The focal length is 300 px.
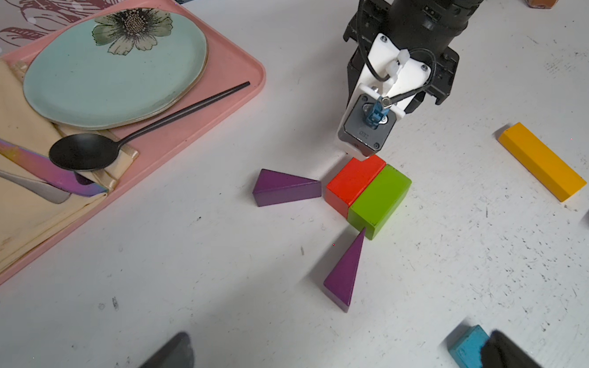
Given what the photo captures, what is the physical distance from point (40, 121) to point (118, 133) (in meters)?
0.074

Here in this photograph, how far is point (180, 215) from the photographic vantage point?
31.0 centimetres

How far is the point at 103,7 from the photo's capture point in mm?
466

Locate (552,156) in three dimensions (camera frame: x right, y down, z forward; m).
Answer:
(0.279, -0.028, 0.286)

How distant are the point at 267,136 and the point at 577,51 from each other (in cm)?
46.9

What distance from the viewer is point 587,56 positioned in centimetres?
37.4

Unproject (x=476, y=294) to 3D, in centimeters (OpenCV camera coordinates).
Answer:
(16.1, 9.1, 24.5)

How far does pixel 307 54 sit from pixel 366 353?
34.6 cm

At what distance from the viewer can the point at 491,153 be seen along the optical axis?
312 mm

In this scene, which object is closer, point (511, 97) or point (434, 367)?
point (434, 367)

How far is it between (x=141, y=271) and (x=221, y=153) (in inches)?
5.09

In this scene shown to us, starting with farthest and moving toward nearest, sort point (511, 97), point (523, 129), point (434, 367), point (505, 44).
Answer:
point (505, 44) → point (511, 97) → point (523, 129) → point (434, 367)

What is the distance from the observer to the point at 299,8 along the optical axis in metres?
0.465

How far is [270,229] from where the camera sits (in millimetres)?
293

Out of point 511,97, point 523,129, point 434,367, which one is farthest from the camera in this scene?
point 511,97

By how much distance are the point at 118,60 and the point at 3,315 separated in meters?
0.278

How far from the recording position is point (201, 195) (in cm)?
31.8

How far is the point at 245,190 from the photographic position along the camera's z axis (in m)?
0.317

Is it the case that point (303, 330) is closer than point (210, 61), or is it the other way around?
point (303, 330)

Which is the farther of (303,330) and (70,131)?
(70,131)

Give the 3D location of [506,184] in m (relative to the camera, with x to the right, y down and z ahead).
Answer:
(0.229, 0.000, 0.293)

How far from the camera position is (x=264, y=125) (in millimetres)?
355

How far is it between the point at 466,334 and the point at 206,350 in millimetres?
209
